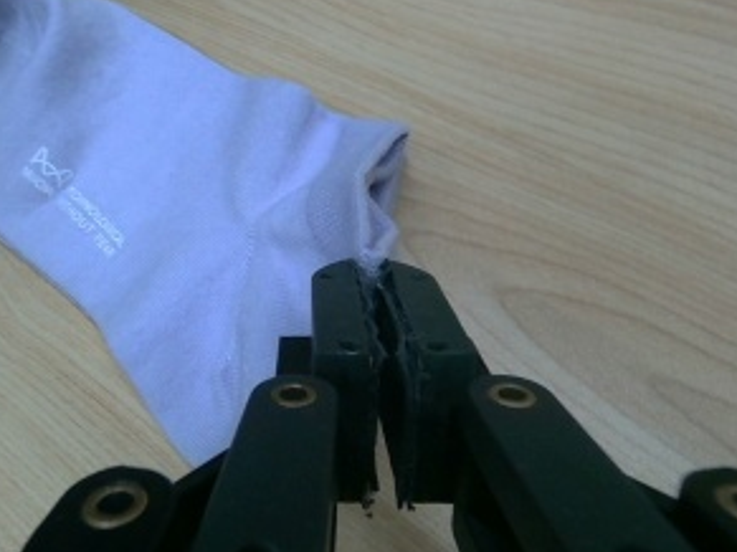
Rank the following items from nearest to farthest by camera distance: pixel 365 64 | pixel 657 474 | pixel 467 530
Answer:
pixel 467 530
pixel 657 474
pixel 365 64

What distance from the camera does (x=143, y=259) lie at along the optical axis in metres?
0.140

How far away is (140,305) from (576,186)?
117 mm

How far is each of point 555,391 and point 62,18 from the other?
0.177m

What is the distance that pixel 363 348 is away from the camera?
0.254 ft

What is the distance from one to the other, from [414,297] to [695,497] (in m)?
0.045

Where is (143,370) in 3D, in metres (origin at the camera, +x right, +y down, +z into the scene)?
(-0.054, 0.023, 0.128)

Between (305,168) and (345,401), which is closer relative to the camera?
(345,401)

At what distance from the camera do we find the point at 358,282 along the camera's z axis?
0.098 metres

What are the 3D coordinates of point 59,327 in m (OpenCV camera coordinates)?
(-0.083, 0.014, 0.142)

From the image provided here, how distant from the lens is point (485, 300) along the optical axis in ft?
0.456

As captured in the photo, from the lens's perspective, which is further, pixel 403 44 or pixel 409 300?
pixel 403 44

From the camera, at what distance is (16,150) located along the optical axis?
160mm

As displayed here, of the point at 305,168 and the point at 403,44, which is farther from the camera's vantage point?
the point at 403,44

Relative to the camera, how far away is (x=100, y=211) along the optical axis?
15.3cm

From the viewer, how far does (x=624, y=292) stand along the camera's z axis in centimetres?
13.8

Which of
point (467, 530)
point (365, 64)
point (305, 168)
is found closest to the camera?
point (467, 530)

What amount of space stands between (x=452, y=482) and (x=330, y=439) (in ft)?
0.079

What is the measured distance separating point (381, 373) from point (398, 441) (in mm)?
11

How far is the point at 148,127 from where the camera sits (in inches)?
6.40

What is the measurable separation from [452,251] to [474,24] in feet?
0.273

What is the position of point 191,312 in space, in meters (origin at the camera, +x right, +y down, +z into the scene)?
(-0.041, 0.008, 0.125)

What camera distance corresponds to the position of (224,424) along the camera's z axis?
0.358 feet
